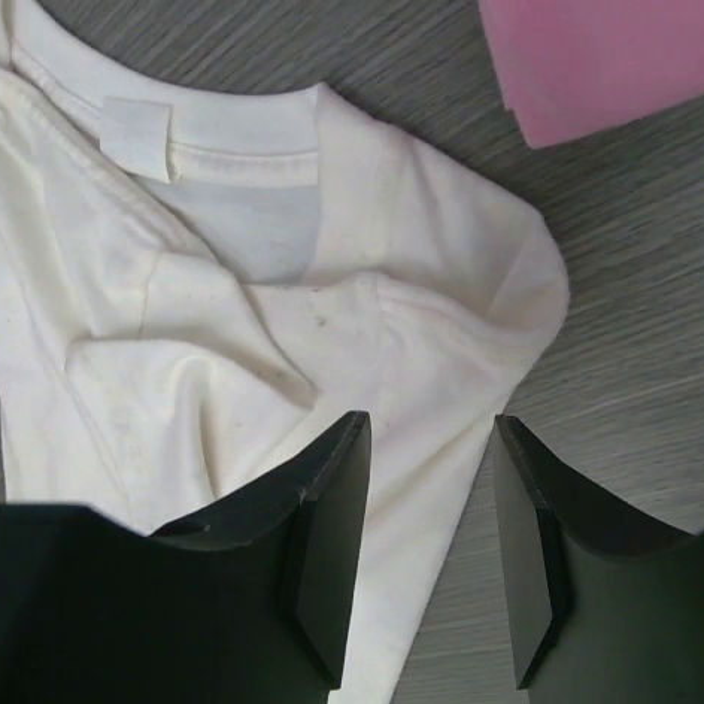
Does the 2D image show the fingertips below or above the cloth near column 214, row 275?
In the 2D image, the fingertips are below the cloth near column 214, row 275.
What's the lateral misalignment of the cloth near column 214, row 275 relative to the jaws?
3.2 in left to line up with the cloth near column 214, row 275.
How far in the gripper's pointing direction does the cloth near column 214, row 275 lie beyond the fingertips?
3.2 in along the approach axis.
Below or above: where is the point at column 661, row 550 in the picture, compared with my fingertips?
The point at column 661, row 550 appears below the fingertips in the picture.
